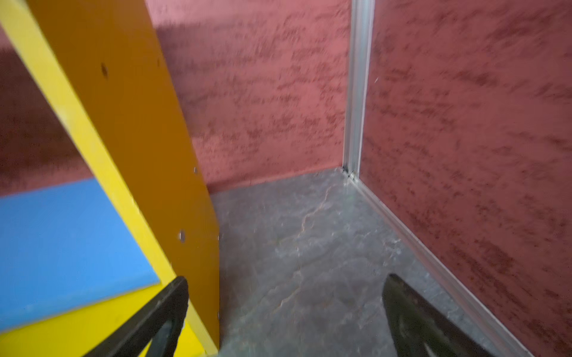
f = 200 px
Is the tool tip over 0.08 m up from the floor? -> yep
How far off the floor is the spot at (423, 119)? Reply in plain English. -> Relative to the floor, the height of the spot at (423, 119) is 0.159 m.
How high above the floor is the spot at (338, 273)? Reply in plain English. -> The spot at (338, 273) is 0.000 m above the floor.
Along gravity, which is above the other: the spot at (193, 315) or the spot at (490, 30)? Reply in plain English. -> Of the spot at (193, 315) and the spot at (490, 30), the spot at (490, 30) is higher.
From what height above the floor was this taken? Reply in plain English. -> The camera is 0.274 m above the floor.
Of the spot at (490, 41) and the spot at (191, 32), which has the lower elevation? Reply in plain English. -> Of the spot at (490, 41) and the spot at (191, 32), the spot at (490, 41) is lower.
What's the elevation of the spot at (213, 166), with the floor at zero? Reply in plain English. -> Relative to the floor, the height of the spot at (213, 166) is 0.061 m.
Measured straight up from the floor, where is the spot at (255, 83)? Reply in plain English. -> Measured up from the floor, the spot at (255, 83) is at 0.221 m.
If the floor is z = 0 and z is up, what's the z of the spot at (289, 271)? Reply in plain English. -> Relative to the floor, the height of the spot at (289, 271) is 0.000 m.
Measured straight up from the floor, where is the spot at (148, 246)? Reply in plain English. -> Relative to the floor, the height of the spot at (148, 246) is 0.162 m.
